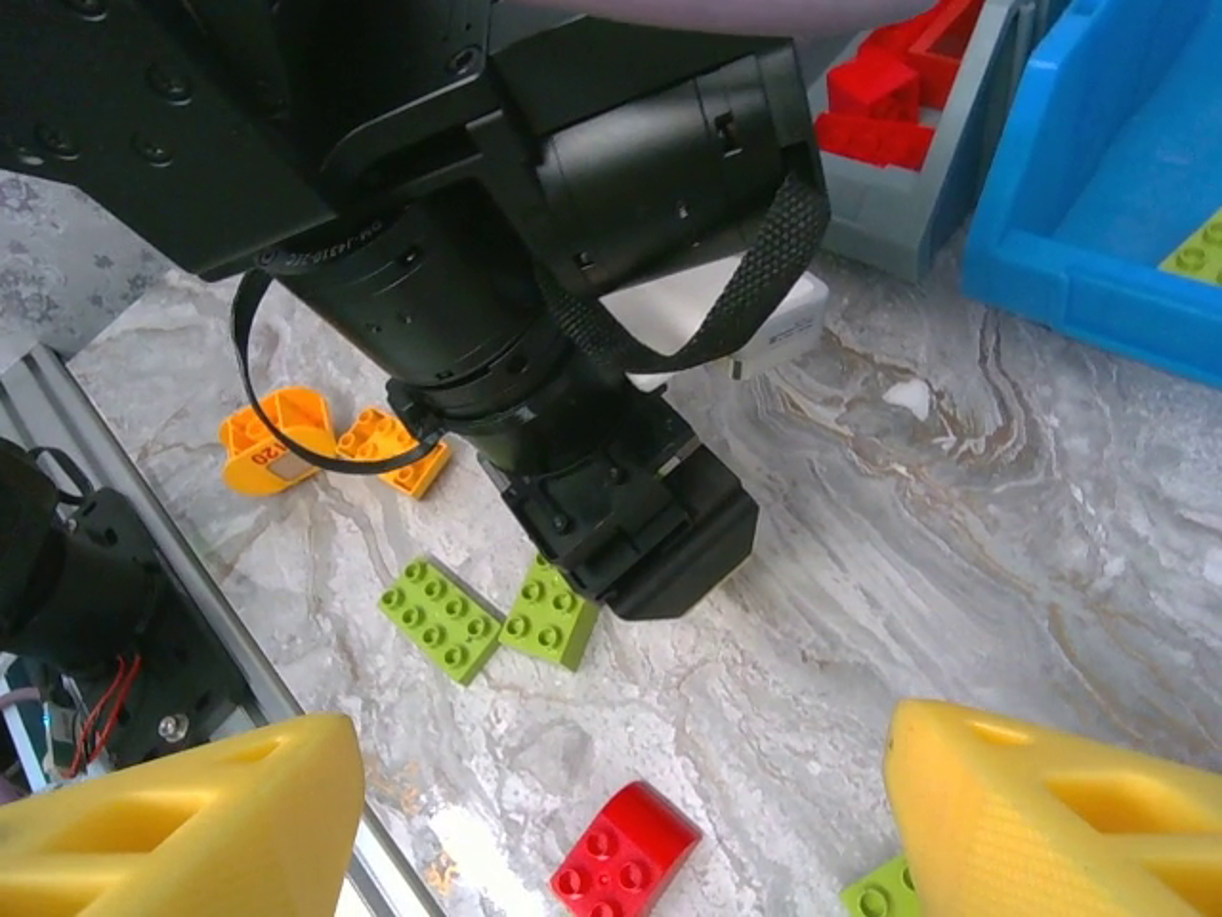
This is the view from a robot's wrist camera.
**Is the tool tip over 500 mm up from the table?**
No

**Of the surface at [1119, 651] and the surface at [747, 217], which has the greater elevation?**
The surface at [747, 217]

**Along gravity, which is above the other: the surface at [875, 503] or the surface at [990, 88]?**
The surface at [990, 88]

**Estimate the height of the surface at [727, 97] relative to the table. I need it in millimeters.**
218 mm

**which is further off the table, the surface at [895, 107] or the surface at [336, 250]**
The surface at [336, 250]

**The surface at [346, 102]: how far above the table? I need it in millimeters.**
238 mm

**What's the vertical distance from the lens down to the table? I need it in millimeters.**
305 mm

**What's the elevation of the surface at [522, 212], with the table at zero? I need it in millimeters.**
211 mm

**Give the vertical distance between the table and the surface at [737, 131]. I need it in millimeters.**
213 mm

